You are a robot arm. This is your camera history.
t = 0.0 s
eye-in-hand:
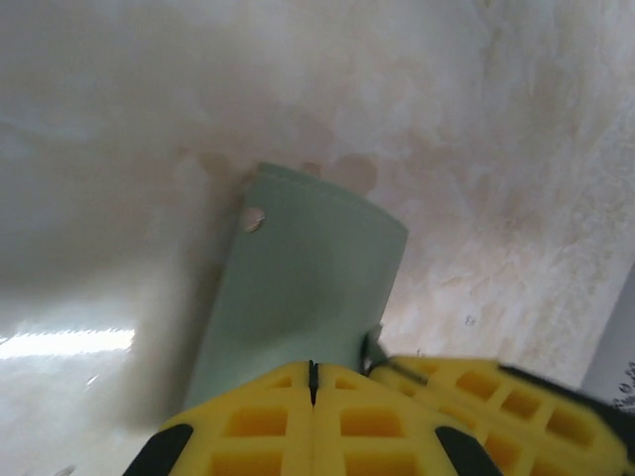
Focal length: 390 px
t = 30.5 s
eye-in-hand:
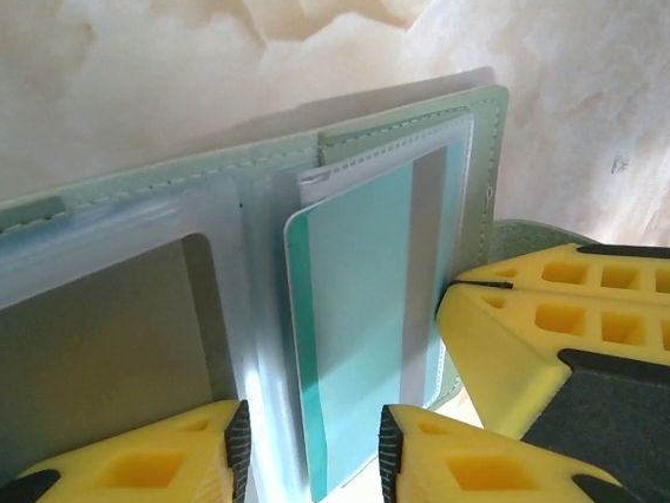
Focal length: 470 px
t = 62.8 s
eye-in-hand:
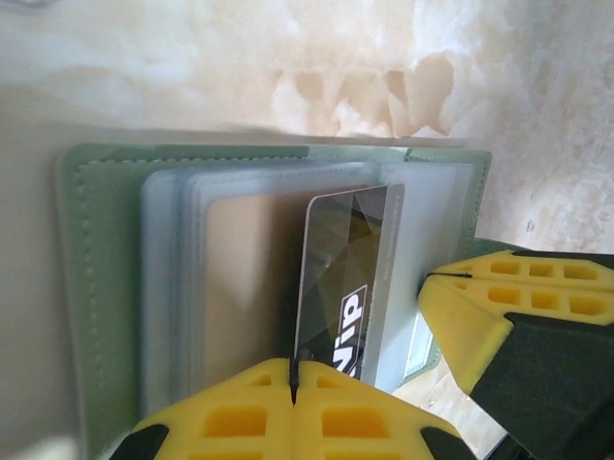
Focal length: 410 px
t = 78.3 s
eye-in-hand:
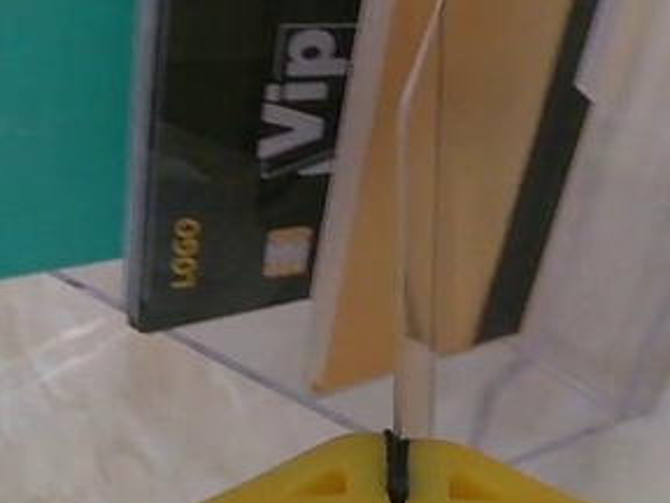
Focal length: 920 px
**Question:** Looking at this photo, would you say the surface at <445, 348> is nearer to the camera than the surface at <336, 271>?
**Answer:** no

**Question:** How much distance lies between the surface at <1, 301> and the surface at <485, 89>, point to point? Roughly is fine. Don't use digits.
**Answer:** twenty-seven centimetres

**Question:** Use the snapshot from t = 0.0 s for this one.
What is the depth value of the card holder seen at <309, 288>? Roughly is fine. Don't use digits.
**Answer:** eleven centimetres

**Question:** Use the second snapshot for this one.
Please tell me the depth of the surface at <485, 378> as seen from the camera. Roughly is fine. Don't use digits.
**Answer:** eleven centimetres

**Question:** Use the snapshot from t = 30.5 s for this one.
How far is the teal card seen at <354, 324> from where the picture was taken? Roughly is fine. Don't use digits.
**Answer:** eleven centimetres

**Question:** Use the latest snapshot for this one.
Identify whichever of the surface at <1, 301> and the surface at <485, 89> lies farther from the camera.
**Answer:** the surface at <1, 301>

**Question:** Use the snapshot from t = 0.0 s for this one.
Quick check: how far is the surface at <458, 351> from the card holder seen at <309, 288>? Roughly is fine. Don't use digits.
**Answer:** nineteen centimetres

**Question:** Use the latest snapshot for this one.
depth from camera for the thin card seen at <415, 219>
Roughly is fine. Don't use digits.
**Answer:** sixteen centimetres

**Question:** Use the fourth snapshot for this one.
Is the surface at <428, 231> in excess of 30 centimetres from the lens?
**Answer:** no

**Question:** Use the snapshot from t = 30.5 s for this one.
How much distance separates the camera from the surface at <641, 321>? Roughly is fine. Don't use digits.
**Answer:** ten centimetres

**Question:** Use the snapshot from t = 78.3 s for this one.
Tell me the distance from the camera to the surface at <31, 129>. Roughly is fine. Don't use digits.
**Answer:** seventeen centimetres

